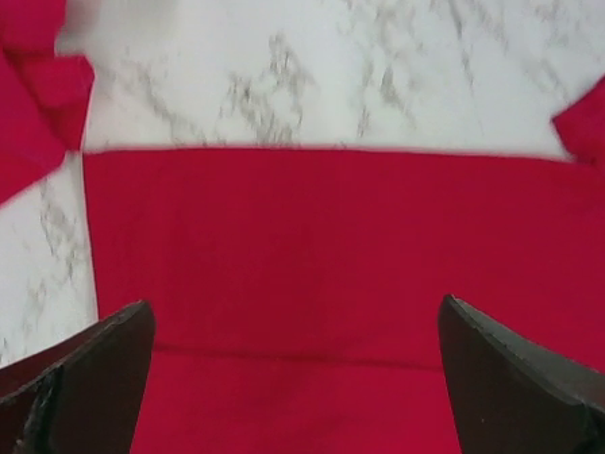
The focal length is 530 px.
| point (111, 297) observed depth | 34.2 centimetres |
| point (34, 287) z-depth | 33.6 centimetres |
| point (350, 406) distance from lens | 35.6 centimetres |
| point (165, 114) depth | 37.7 centimetres |
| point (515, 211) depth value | 41.4 centimetres |
